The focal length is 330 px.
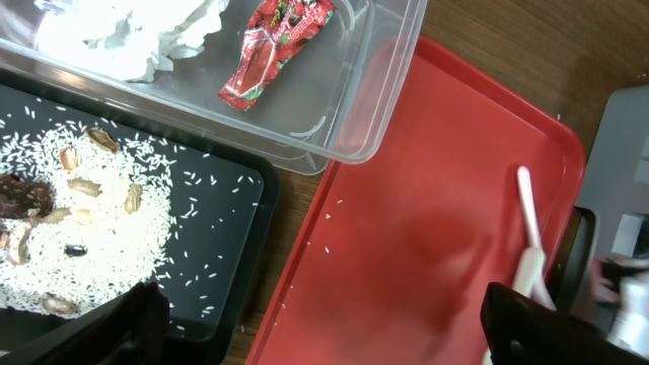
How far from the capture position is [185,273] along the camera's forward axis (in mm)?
288

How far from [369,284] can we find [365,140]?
0.174 m

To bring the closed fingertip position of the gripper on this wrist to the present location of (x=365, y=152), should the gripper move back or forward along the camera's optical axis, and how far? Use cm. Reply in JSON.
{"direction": "forward", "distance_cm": 12.6}

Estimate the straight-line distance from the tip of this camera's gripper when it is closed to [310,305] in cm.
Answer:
24.1

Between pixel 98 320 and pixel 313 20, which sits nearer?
pixel 98 320

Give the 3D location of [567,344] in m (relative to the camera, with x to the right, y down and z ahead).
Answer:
(0.046, 0.031, 0.063)

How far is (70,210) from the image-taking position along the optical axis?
261mm

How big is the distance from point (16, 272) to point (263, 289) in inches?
7.56

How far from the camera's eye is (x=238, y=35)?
0.961 ft

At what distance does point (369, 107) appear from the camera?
9.65 inches

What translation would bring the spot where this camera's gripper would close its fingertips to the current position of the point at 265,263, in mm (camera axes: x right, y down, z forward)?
(-55, 40, 213)

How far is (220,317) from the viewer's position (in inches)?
11.68

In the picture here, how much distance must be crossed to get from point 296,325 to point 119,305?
0.872 feet

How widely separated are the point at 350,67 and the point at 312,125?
69 millimetres

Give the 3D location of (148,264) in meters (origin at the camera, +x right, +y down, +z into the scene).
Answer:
(-0.151, 0.069, 0.279)

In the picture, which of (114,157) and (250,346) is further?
(250,346)

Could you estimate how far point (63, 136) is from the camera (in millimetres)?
260

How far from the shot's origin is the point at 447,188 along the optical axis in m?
0.358

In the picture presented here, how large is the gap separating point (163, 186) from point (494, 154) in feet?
1.131

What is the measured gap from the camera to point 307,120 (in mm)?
311

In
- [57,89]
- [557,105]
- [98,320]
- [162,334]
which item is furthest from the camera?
[557,105]

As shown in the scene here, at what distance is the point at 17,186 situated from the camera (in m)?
0.250

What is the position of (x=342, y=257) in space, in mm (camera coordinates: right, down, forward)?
(17, 73, 328)

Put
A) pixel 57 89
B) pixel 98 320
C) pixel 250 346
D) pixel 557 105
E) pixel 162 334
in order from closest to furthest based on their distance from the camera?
1. pixel 98 320
2. pixel 162 334
3. pixel 57 89
4. pixel 250 346
5. pixel 557 105

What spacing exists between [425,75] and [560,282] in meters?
0.306

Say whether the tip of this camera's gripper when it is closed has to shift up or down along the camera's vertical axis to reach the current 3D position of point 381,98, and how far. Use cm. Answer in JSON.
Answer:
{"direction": "up", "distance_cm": 9.4}

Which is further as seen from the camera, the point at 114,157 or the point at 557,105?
the point at 557,105
